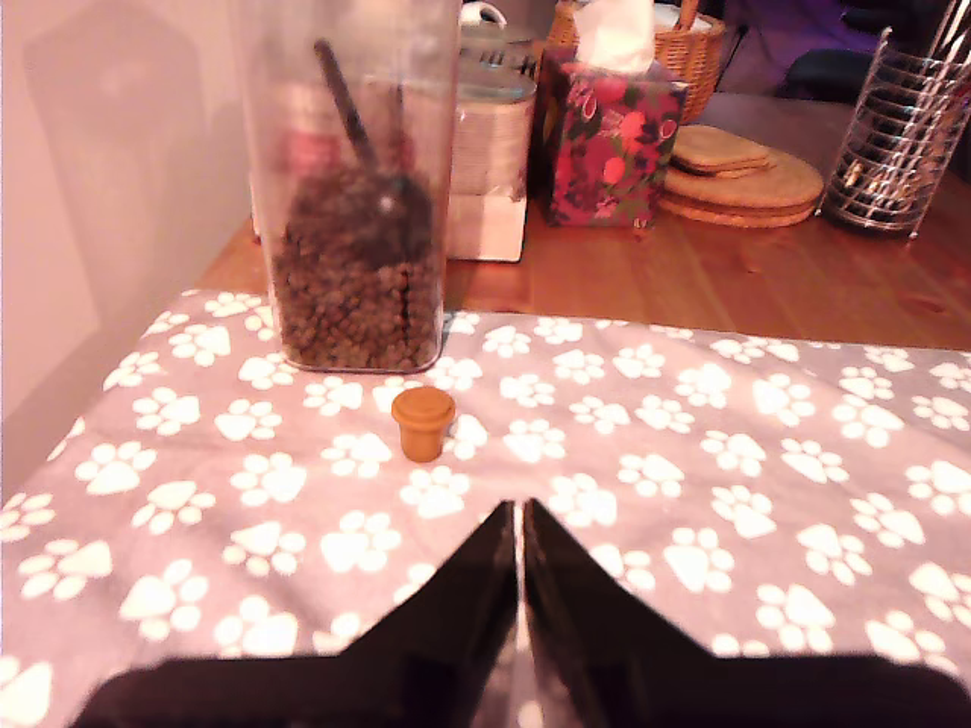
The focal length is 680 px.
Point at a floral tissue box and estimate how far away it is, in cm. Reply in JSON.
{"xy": [604, 125], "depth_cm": 54.1}
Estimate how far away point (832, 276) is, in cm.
55.2
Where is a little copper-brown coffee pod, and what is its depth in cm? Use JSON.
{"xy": [422, 410], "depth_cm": 32.4}
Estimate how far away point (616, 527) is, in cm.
31.2
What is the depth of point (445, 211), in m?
0.359
